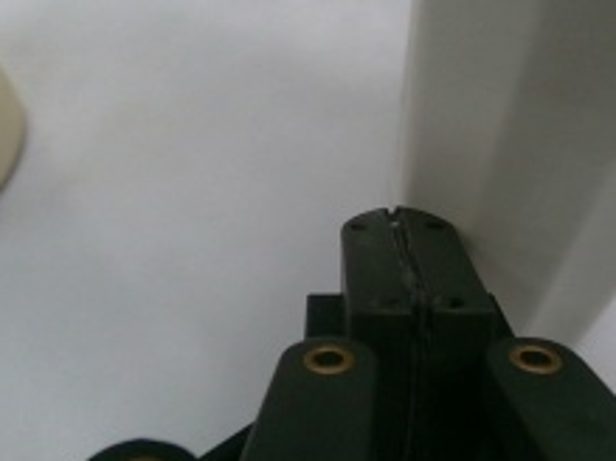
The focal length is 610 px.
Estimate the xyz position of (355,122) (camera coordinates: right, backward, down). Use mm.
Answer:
(14, -170, -30)

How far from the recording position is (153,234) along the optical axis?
0.156 meters

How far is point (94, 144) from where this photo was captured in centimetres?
17.3

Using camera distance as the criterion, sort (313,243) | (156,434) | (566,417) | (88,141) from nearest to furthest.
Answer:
(566,417), (156,434), (313,243), (88,141)

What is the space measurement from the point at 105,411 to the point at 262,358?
0.116ft

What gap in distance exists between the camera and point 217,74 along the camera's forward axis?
18.4 cm

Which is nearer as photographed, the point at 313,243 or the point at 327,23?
the point at 313,243

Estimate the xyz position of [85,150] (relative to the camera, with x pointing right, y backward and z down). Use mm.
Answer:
(-61, -172, -22)

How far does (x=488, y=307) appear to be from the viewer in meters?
0.076

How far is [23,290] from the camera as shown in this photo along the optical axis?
15.1cm

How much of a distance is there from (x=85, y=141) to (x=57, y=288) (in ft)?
0.149

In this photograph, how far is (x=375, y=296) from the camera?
0.270 feet

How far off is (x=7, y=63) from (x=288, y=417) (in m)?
0.175

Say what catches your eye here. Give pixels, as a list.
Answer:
- white bottle [589, 85]

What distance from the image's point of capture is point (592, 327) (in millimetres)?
132

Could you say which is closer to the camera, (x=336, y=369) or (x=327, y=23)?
(x=336, y=369)

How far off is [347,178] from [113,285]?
0.064 metres

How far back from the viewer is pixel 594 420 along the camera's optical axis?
59 mm
